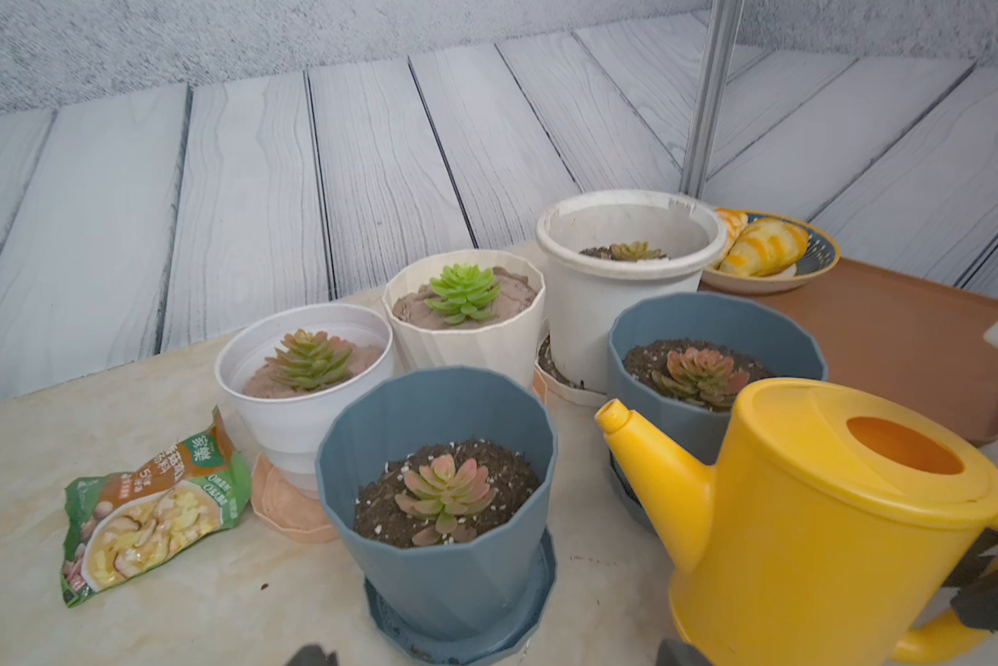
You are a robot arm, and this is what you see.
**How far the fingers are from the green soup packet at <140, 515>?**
Roughly 38.9 centimeters.

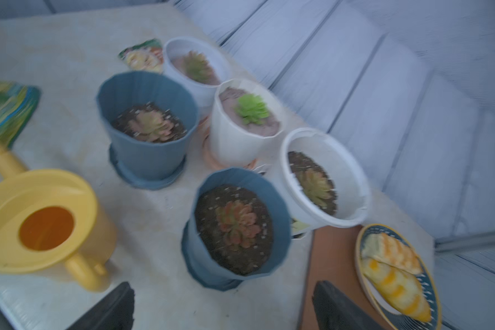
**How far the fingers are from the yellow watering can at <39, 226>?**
Roughly 21.3 centimeters.

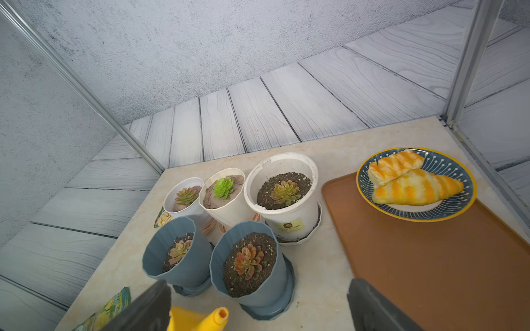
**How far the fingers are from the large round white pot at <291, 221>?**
Roughly 29.8 centimeters.

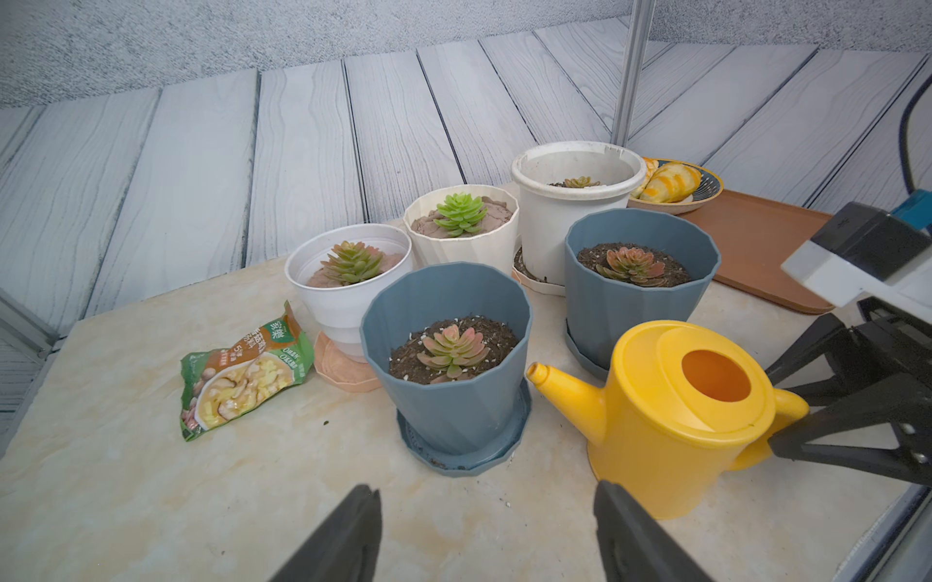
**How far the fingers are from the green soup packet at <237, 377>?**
Roughly 38.1 centimeters.

